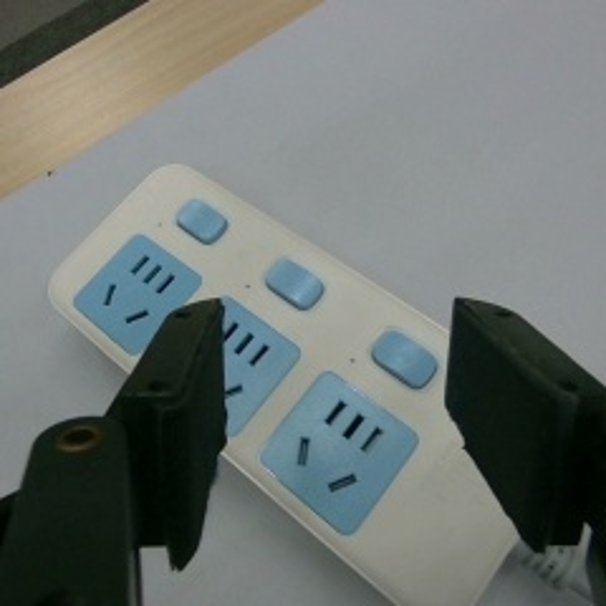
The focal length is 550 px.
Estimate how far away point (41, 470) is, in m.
0.063
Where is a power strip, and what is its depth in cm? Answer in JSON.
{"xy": [347, 445], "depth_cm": 15.3}
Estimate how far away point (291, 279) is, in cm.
17.5
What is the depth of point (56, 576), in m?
0.049
